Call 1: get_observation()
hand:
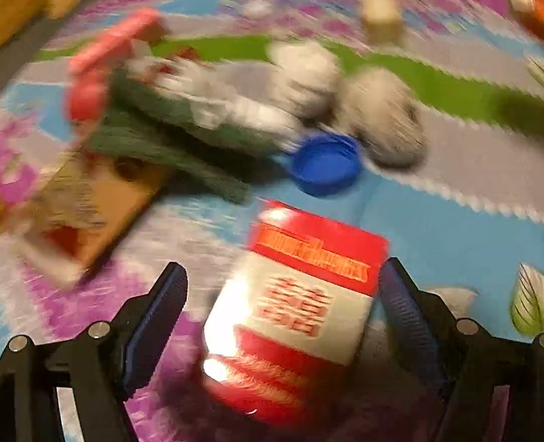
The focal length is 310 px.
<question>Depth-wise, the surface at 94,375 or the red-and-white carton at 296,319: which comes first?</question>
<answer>The surface at 94,375</answer>
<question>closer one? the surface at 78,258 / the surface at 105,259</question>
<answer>The surface at 78,258</answer>
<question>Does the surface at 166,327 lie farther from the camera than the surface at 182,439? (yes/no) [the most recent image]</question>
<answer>No</answer>
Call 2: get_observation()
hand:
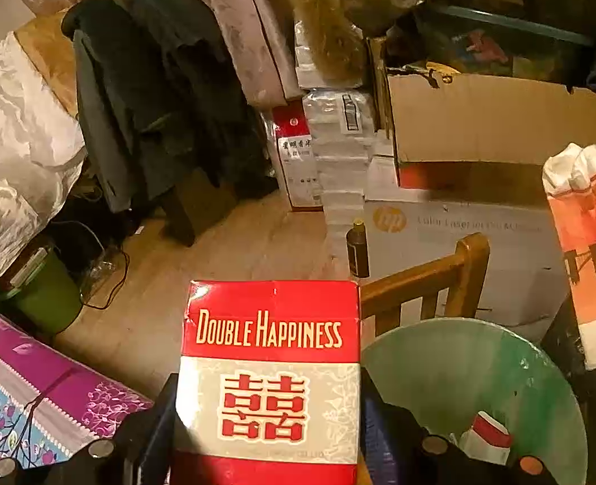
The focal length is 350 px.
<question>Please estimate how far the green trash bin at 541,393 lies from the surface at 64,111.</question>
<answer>148.5 cm</answer>
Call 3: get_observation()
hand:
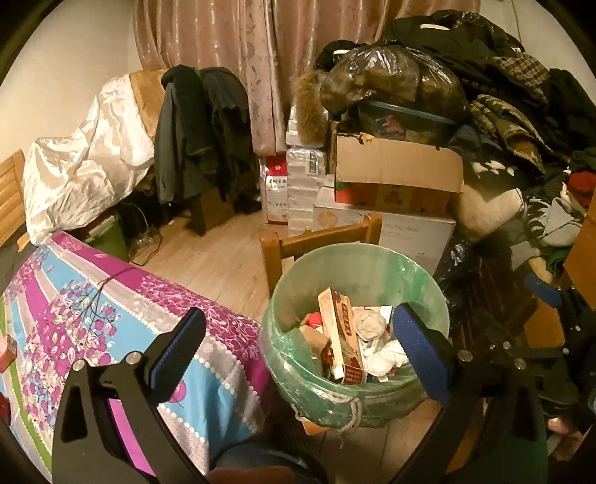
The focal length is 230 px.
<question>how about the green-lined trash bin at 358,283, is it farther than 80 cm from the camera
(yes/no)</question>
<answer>No</answer>
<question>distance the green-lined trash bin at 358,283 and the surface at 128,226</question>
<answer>145.5 cm</answer>
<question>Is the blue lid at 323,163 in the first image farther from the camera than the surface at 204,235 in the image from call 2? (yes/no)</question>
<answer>No</answer>
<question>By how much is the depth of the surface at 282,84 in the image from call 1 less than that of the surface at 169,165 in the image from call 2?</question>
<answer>92.7 cm</answer>
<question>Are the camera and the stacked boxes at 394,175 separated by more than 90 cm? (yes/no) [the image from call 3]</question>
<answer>No</answer>
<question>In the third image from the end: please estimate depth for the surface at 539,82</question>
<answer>15.3 cm</answer>
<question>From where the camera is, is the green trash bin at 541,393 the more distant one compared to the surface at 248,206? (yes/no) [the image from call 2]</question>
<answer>No</answer>
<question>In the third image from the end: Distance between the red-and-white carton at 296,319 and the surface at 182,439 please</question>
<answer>8.7 cm</answer>
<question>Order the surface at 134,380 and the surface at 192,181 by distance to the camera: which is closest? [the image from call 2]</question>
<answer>The surface at 134,380</answer>
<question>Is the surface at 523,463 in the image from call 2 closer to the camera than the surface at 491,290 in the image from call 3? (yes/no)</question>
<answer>Yes</answer>
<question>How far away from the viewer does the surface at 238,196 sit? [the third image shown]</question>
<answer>157.2 cm</answer>
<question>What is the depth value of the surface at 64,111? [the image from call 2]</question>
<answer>102.2 cm</answer>
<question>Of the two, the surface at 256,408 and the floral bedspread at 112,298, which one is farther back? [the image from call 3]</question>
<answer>The floral bedspread at 112,298</answer>
